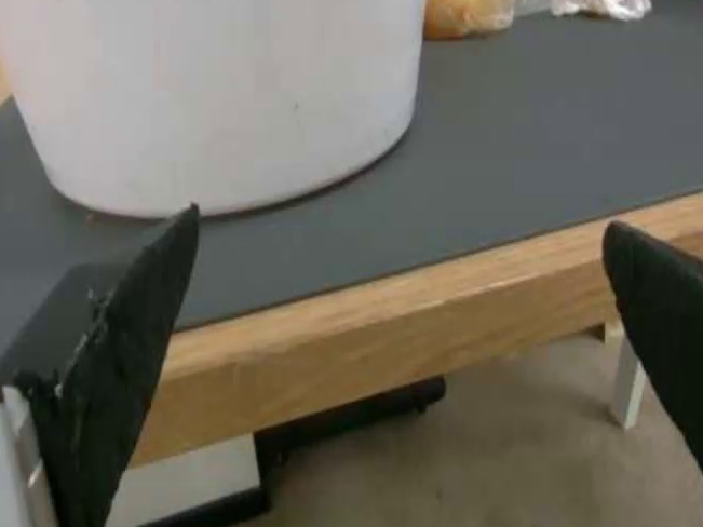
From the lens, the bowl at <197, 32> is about 0.175 m away.
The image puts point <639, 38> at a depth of 0.383 m.
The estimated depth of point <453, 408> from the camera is 1.245 m.
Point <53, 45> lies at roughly 0.179 m from the camera.
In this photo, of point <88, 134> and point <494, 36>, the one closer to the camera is point <88, 134>.
